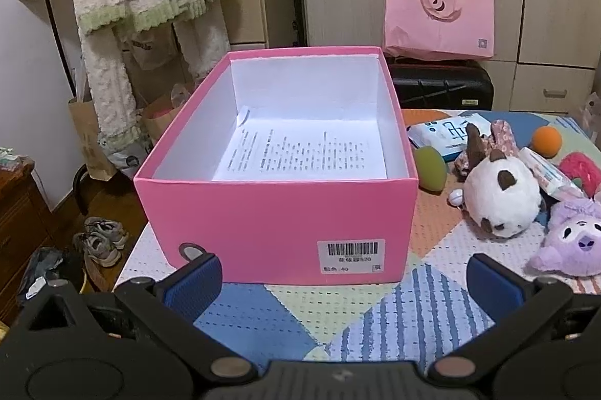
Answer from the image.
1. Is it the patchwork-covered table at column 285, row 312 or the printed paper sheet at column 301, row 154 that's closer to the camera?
The patchwork-covered table.
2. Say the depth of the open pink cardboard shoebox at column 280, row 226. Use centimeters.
Around 26.2cm.
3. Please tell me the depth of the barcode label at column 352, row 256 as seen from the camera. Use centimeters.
Around 28.0cm.
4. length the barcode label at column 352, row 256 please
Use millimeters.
Estimated 49mm.
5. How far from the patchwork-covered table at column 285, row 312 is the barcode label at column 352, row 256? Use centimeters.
About 7.1cm, straight-line.
